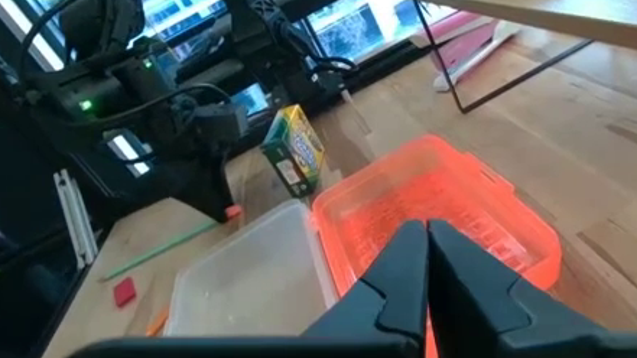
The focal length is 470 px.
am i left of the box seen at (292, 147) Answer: no
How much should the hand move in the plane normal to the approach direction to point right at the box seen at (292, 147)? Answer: Move 4.5 inches left and 4.5 inches down.
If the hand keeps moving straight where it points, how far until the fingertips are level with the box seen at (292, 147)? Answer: Still 15.4 inches.
